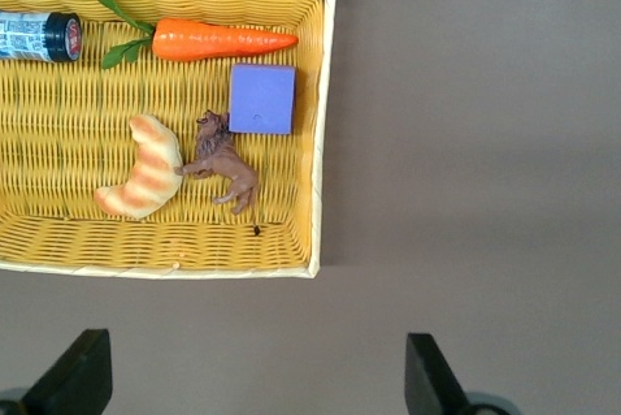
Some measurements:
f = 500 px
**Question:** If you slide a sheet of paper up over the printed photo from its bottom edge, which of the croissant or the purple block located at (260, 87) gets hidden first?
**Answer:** the croissant

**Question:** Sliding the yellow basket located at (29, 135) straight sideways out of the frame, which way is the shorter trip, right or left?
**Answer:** left

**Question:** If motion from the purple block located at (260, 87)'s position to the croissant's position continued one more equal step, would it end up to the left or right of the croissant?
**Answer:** left

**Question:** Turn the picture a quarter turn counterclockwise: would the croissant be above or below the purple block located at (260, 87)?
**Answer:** below

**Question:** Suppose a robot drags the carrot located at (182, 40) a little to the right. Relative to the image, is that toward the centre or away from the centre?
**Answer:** toward the centre

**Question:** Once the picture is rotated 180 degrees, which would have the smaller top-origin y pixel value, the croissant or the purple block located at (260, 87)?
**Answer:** the croissant

